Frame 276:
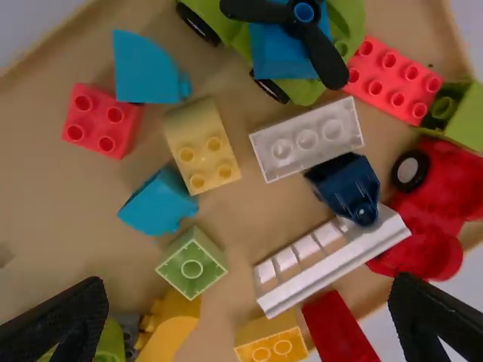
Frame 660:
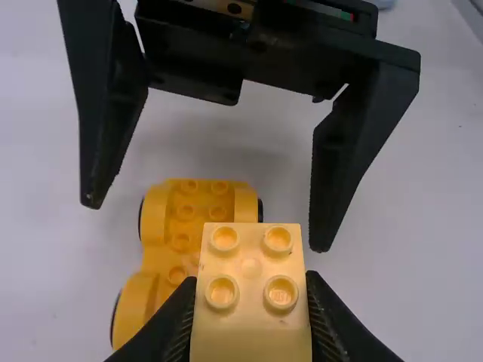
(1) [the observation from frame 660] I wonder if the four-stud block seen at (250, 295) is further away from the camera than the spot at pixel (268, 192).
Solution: no
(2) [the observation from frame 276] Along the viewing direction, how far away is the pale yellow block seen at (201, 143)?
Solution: 16.8 centimetres
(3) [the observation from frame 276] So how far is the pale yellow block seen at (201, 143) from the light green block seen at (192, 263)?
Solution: 7.8 centimetres
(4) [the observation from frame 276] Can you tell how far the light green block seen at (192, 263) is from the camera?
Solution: 18.9 centimetres
